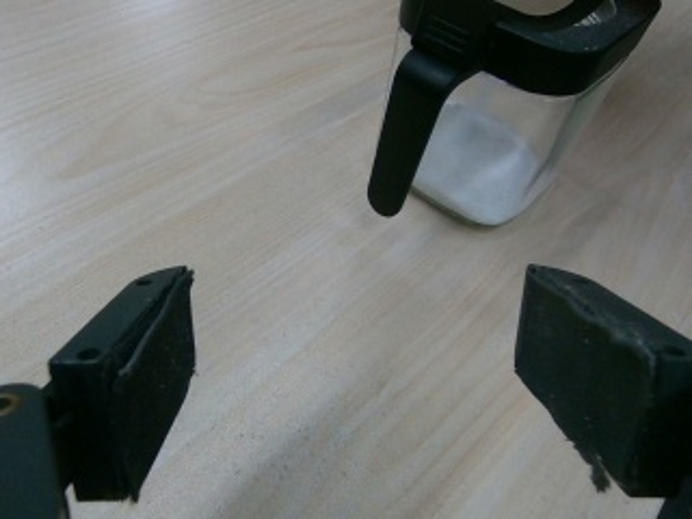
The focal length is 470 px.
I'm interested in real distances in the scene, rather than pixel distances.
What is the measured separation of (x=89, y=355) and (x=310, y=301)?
0.11 meters

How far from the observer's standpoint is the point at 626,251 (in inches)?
8.18

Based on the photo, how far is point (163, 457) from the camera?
5.31 inches

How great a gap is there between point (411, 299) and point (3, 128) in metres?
0.21

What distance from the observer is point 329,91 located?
0.858 ft

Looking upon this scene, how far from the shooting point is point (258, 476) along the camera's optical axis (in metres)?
0.14

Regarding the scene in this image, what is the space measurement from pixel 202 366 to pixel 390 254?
0.09m

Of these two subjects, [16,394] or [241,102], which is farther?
[241,102]

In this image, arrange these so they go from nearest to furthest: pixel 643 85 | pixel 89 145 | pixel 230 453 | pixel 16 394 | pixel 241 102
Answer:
1. pixel 16 394
2. pixel 230 453
3. pixel 89 145
4. pixel 241 102
5. pixel 643 85

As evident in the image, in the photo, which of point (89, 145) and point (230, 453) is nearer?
point (230, 453)

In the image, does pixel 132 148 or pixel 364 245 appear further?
pixel 132 148

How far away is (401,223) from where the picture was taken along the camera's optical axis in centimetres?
20.4

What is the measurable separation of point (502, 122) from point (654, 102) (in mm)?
174

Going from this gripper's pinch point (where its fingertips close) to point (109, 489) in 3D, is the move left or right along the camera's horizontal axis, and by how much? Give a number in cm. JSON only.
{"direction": "left", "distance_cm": 3.8}

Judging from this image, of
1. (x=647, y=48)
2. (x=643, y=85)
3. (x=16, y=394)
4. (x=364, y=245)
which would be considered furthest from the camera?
(x=647, y=48)

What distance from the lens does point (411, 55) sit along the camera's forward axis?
0.15 m

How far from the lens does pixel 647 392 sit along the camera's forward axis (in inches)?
2.63

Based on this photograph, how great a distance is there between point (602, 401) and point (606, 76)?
0.14 m

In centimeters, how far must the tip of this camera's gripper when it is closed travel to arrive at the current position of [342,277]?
6.9

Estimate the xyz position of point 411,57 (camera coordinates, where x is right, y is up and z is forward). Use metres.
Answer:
(0.021, 0.064, 0.150)

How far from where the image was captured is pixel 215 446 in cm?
13.9

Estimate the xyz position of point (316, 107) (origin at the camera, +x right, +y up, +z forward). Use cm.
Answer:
(-1.6, 8.2, 25.1)

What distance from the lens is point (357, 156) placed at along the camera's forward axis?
0.23 meters

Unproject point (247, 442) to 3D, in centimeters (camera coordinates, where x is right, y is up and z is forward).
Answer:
(-3.0, -5.5, 14.0)

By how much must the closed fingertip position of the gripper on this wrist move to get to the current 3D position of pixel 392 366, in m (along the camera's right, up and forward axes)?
(0.012, -0.029, 0.048)

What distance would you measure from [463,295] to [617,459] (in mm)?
113

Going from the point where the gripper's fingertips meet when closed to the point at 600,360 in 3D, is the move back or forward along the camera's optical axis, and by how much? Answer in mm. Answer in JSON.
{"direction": "back", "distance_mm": 38}
